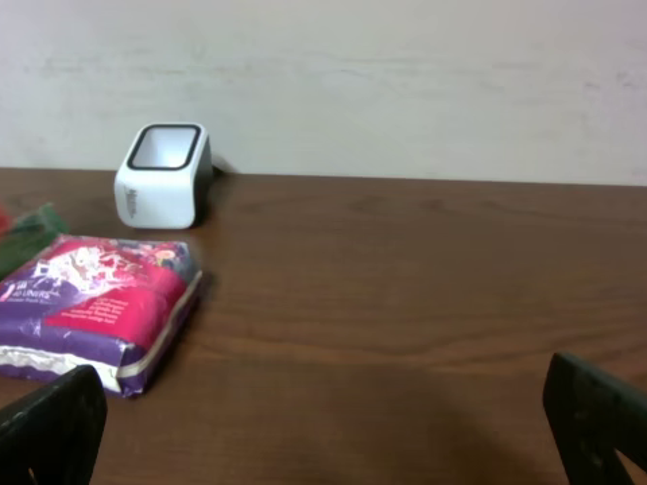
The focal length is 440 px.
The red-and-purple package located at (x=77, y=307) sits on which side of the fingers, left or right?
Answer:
Horizontally, the red-and-purple package located at (x=77, y=307) is offset from the gripper to the left.
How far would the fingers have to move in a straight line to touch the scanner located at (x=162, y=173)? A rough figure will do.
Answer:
The straight-line distance between the gripper tips and the scanner located at (x=162, y=173) is 42 centimetres.
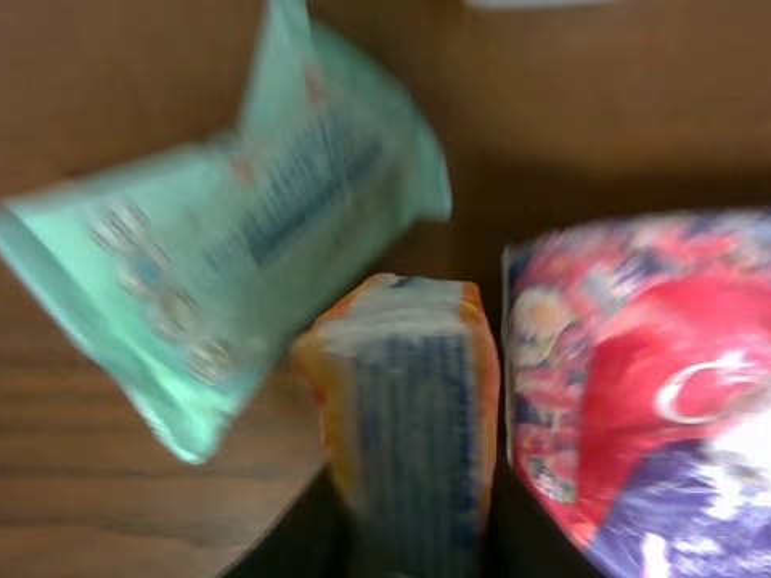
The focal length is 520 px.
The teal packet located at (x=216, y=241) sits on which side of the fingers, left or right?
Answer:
Horizontally, the teal packet located at (x=216, y=241) is offset from the gripper to the left.
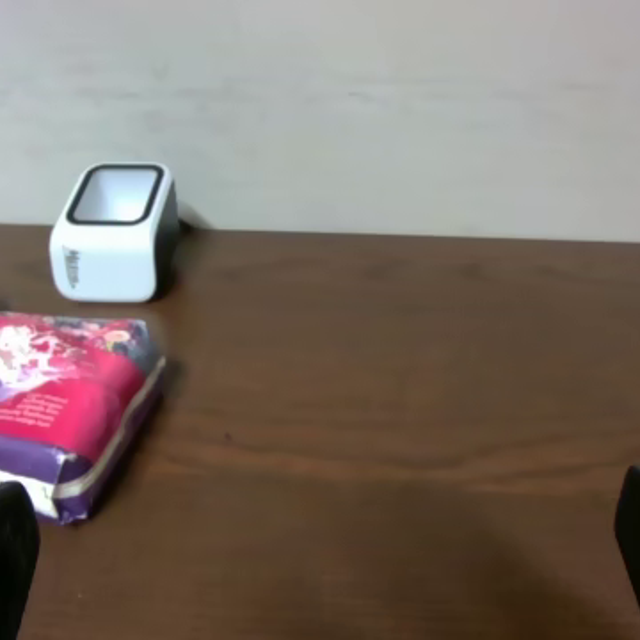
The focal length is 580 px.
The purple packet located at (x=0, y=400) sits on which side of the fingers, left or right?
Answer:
Horizontally, the purple packet located at (x=0, y=400) is offset from the gripper to the left.
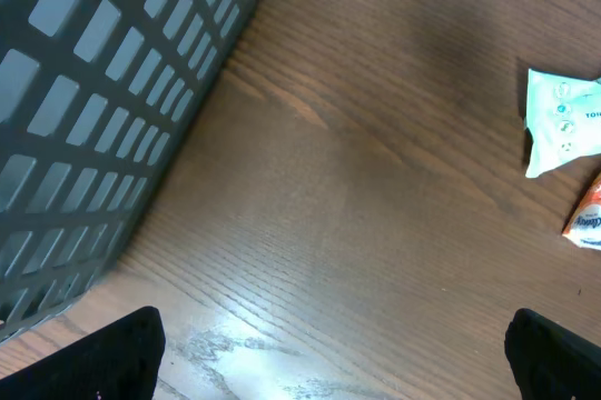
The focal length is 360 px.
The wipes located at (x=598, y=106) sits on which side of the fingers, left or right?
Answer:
Horizontally, the wipes located at (x=598, y=106) is offset from the gripper to the right.
